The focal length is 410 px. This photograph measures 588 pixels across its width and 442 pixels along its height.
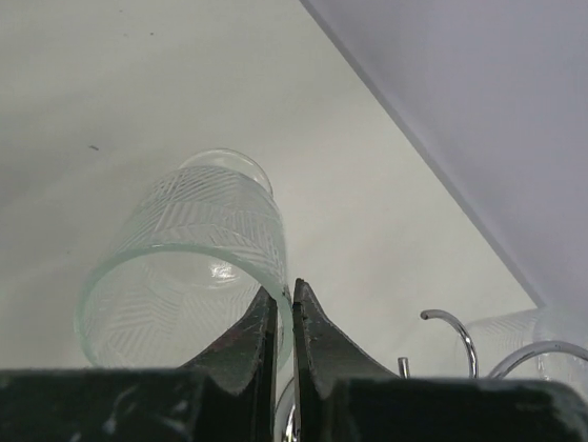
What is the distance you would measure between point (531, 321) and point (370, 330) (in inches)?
9.86

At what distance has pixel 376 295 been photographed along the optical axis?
453 millimetres

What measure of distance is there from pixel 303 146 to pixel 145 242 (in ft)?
1.267

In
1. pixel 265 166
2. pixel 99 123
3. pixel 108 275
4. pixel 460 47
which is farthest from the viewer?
pixel 460 47

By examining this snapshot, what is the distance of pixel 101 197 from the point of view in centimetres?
37.8

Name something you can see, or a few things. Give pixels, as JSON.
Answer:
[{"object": "wine glass", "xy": [188, 256]}]

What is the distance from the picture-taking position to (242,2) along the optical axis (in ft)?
1.776

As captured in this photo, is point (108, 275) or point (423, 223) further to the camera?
point (423, 223)

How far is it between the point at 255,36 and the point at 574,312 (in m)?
0.563

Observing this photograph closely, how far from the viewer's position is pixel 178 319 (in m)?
0.165

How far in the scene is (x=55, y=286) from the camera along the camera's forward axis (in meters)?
0.336

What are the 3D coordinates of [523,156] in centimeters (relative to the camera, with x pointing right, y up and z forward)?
(28.1, 7.9, 50.1)

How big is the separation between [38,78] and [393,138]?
0.411 metres

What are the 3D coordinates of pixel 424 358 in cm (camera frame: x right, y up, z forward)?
(14.4, -15.2, 44.6)

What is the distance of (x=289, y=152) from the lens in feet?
1.574

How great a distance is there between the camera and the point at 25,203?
0.351m

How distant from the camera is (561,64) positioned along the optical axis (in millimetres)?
428

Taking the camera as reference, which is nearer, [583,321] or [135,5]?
[135,5]
